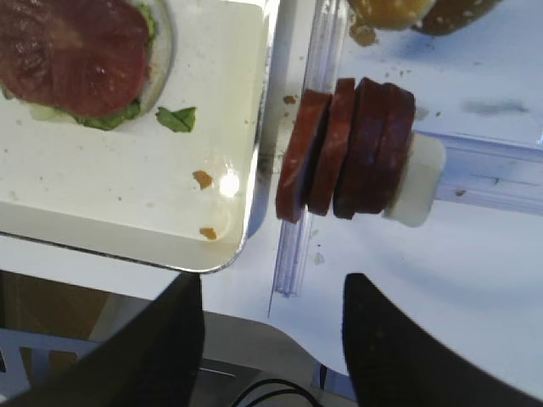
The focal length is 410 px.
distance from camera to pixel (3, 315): 119 cm.
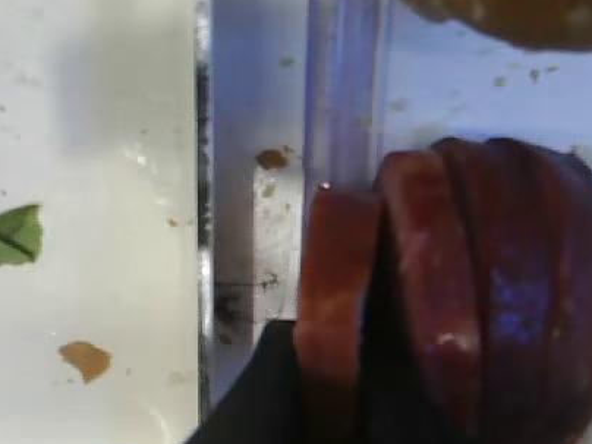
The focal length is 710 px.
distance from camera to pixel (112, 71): 15 cm.
